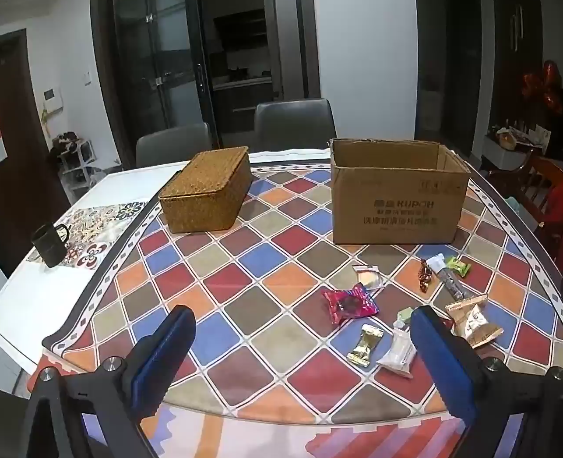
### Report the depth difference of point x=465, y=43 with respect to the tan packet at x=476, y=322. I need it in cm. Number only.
176.4

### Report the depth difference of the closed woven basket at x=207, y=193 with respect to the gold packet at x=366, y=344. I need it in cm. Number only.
20.7

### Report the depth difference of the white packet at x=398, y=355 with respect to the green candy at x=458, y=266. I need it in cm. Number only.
-10.6

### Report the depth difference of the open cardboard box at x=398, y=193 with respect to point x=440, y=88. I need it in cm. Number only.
-248.5

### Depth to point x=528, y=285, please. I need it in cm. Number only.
31.9

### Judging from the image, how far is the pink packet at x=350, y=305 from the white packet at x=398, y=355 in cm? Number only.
9.9

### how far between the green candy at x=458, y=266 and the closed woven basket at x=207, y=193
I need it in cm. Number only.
47.9

